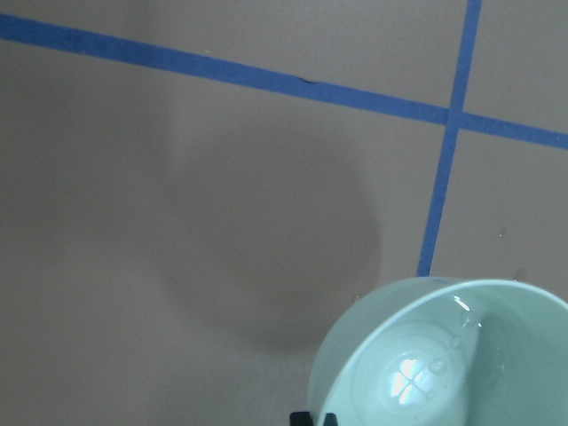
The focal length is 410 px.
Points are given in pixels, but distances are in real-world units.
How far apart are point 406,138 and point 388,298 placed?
103mm

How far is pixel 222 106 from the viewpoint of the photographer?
200mm

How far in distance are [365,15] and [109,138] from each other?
14.2 cm

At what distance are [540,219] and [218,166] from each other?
0.221m

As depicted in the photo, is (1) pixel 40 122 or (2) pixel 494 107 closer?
(1) pixel 40 122

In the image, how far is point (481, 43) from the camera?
0.238 meters

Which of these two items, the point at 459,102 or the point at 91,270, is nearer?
the point at 91,270

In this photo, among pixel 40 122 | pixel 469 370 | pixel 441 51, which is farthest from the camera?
pixel 441 51

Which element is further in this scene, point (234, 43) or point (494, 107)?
point (494, 107)

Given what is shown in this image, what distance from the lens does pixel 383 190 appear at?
0.237 meters

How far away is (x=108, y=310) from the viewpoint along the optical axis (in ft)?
0.660

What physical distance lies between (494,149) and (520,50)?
6.1cm

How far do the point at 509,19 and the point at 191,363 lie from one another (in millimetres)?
267

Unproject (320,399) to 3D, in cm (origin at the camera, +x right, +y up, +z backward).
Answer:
(1.4, -7.0, -15.5)

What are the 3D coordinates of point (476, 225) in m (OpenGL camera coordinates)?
(0.122, -0.007, -0.262)

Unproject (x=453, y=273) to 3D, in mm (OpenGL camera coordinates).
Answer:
(109, -38, -264)

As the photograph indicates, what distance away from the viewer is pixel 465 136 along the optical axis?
0.247 meters

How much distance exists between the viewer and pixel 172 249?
0.205m

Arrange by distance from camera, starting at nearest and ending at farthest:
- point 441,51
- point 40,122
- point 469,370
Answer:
1. point 40,122
2. point 469,370
3. point 441,51

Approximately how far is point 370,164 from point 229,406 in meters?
0.158

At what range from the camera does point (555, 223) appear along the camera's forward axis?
0.284 metres

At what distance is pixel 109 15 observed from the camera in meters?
0.178

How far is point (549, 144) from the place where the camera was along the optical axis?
269 millimetres
